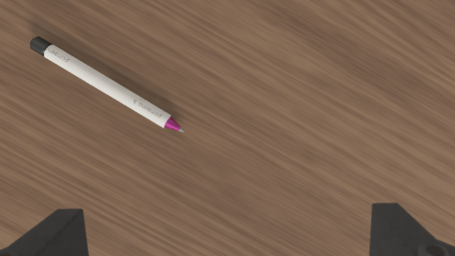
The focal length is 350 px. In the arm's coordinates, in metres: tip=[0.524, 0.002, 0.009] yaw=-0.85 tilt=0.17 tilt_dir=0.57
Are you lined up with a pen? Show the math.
Pen: pixel (103, 83)
Going straight down, the gripper lands at: (235, 179)
Error right in the image ~ -0.076 m
Error up in the image ~ 0.061 m
Image right, in the arm's axes = (cos(yaw), sin(yaw)) = (cos(-0.85), sin(-0.85)) = (0.660, -0.751)
Image up, in the arm's axes = (-sin(yaw), cos(yaw)) = (0.751, 0.660)
Move = error right * image right + error up * image up = -0.076 * (0.660, -0.751) + 0.061 * (0.751, 0.660) = (-0.004, 0.097) m
Goal = tip + move = (0.524, 0.002) + (-0.004, 0.097) = (0.520, 0.099) m
Distance to move = sqrt((-0.004)**2 + 0.097**2) = 0.097 m
Lined up (within 0.02 m)? 0.097 >= 0.02, so no
